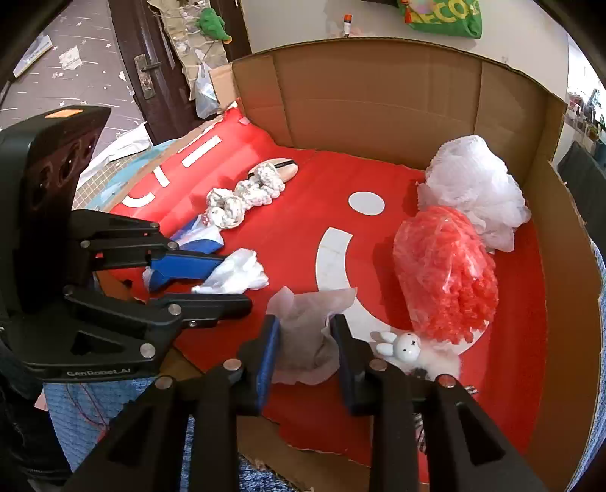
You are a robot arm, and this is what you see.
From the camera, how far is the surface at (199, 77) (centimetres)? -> 78.5cm
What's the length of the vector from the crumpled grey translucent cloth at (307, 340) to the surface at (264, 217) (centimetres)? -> 11.7cm
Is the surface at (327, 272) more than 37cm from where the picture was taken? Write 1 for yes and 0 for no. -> 0
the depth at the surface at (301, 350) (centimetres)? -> 11.1cm
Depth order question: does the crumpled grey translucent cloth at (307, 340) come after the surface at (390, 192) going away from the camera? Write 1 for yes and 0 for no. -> 0
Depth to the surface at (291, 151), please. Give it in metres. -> 0.269m
